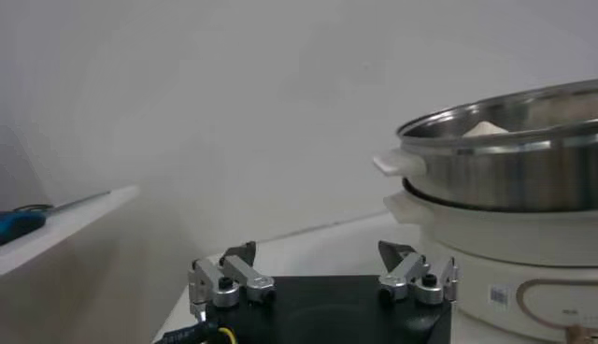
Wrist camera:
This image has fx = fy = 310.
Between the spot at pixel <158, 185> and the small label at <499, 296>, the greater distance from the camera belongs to the spot at pixel <158, 185>.
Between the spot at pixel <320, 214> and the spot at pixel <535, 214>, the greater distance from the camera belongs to the spot at pixel <320, 214>.
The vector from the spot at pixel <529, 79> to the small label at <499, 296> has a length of 554 millimeters.
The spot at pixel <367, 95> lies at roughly 662 millimeters from the camera.
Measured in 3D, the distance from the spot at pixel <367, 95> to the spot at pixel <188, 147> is 410 millimeters.
